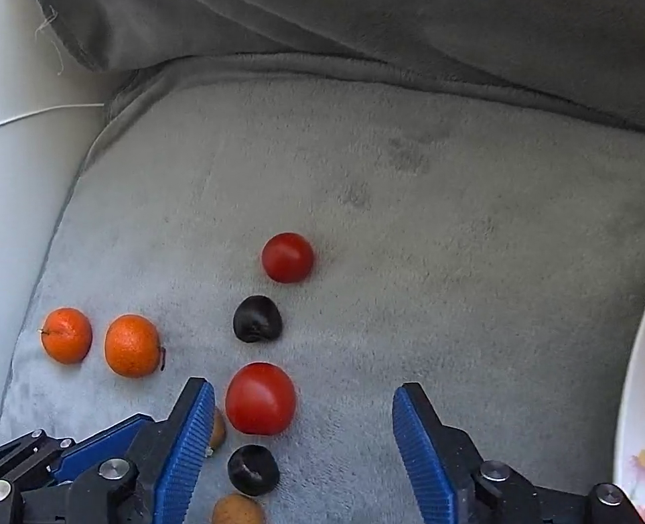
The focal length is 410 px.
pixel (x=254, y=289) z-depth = 8 in
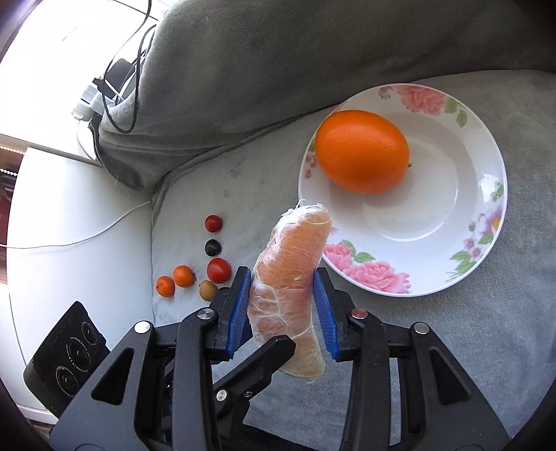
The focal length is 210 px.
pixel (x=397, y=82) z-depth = 7 in
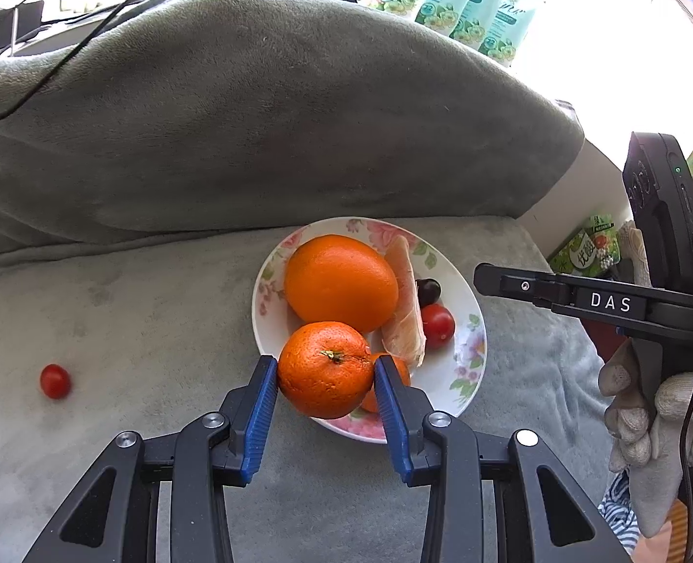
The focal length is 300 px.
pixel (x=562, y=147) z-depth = 11 in
